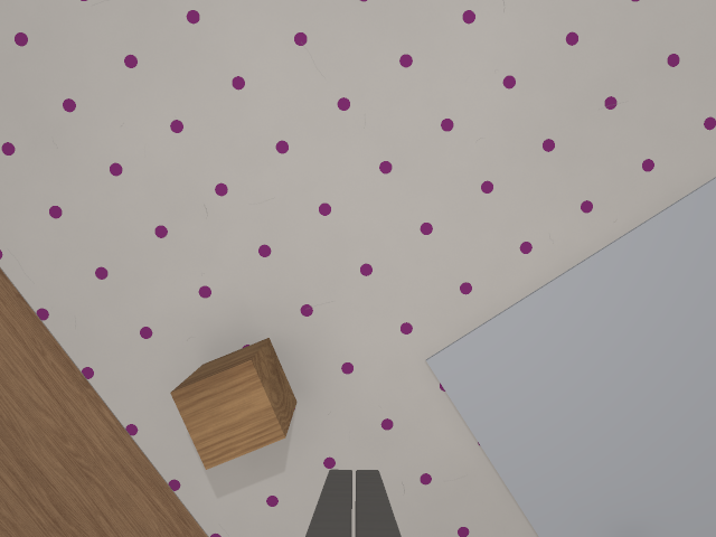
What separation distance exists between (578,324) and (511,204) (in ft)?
0.241

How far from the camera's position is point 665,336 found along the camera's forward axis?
208 millimetres

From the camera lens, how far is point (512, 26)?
195 mm

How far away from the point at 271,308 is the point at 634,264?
0.628 feet

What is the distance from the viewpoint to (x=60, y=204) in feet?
0.648

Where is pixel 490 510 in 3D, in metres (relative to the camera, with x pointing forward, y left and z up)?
(0.216, -0.073, -0.133)

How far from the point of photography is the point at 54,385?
912mm

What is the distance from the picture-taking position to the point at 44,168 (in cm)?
19.6

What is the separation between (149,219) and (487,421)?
20.5cm

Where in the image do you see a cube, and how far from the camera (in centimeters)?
[236,404], 16.9 centimeters

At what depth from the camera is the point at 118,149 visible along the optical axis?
0.196 meters

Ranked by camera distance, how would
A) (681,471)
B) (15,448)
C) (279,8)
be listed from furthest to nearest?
(15,448) → (681,471) → (279,8)

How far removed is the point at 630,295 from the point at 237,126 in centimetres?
22.1

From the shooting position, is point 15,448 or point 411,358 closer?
point 411,358

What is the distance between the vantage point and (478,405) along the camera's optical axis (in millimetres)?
209

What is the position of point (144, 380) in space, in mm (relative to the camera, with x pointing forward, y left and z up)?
(206, 112, -59)

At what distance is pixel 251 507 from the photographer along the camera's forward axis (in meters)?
0.213

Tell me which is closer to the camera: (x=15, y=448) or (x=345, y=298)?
(x=345, y=298)
